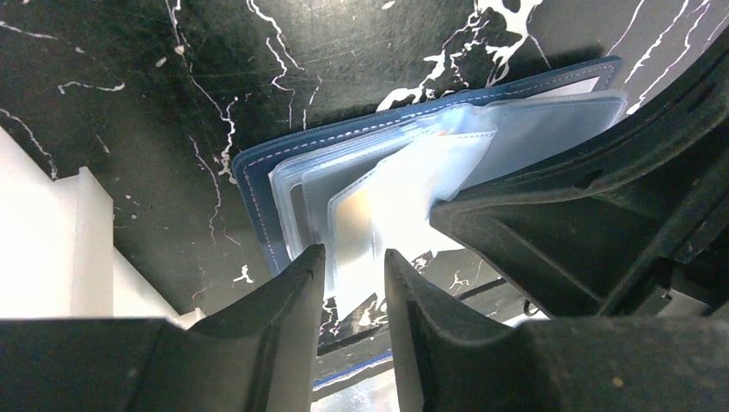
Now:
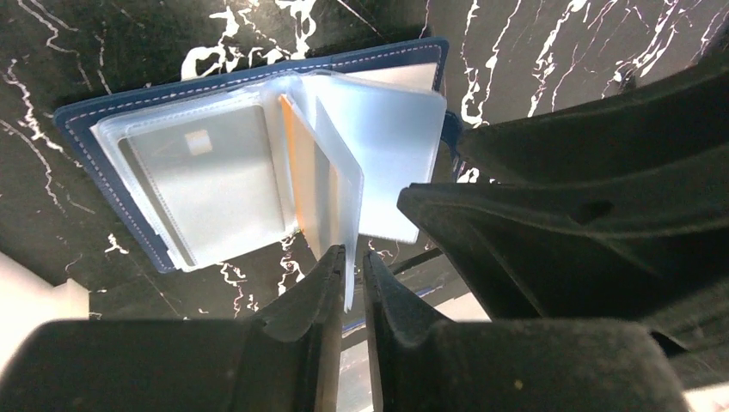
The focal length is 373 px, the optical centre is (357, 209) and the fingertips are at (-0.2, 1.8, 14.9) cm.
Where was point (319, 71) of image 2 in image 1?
[494, 103]
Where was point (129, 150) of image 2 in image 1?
[299, 196]
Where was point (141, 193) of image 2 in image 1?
[294, 235]
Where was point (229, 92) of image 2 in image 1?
[401, 127]
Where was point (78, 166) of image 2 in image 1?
[244, 202]
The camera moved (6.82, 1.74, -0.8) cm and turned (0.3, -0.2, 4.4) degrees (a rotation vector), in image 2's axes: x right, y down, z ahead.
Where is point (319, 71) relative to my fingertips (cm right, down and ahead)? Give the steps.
Same point in image 1: (494, 103)
Lens distortion: small
With the camera's turn undone = (494, 103) rotated by (-0.3, 0.2, -4.4) degrees = (487, 95)
Parallax in x = 487 - 319 = 168 px
Pixels from centre = 487 - 357 = 130 px
Depth = (focal length × move right - pixels from centre × move ahead) / parallax = (373 × 6.82 - 130 × (-0.8)) / 168 = (2543.86 - (-104)) / 168 = 2647.86 / 168 = 15.8 cm
Right of the camera = (x - centre x) × depth / focal length = (319 - 357) × 15.8 / 373 = -1.6 cm
Down from the camera = (y - centre y) × depth / focal length = (71 - 209) × 15.8 / 373 = -5.8 cm
From the fingertips = (right, down, depth) - fingertips = (-1.6, -5.8, 15.8) - (-0.2, 1.8, 14.9) = (-1.4, -7.6, 0.9) cm
Is that point where the fingertips would close? no
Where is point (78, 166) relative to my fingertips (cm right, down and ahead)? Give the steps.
Same point in image 1: (244, 202)
Lens distortion: small
With the camera's turn undone = (244, 202) rotated by (-0.3, 0.2, -4.4) degrees = (245, 213)
Parallax in x = 245 - 78 = 167 px
Pixels from centre = 245 - 357 = -112 px
Depth = (focal length × move right - pixels from centre × move ahead) / parallax = (373 × 6.82 - (-112) × (-0.8)) / 167 = (2543.86 - 89.6) / 167 = 2454.26 / 167 = 14.7 cm
Right of the camera ≈ -11.2 cm
Down from the camera ≈ -1.7 cm
From the fingertips = (right, down, depth) - fingertips = (-11.2, -1.7, 14.7) - (-0.2, 1.8, 14.9) = (-11.0, -3.5, -0.2) cm
Is that point where the fingertips would close? no
